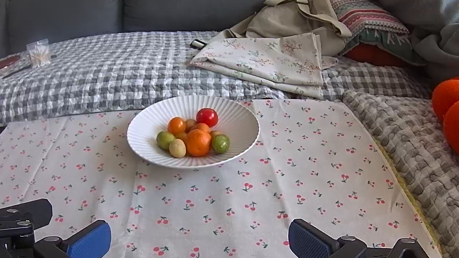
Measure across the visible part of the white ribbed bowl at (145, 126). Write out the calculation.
Actual size ≈ 21.2 cm
Edges: (126, 132), (259, 132)
Size in pixels = 259 − 126 = 133 px
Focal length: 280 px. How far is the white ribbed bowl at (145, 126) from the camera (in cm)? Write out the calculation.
Distance = focal length × actual size / size in pixels = 280 × 21.2 / 133 = 44.6 cm
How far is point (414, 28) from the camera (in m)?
0.519
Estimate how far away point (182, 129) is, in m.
0.454
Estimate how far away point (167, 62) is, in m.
0.635
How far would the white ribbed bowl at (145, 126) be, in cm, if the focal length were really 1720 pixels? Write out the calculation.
Distance = focal length × actual size / size in pixels = 1720 × 21.2 / 133 = 274.2 cm
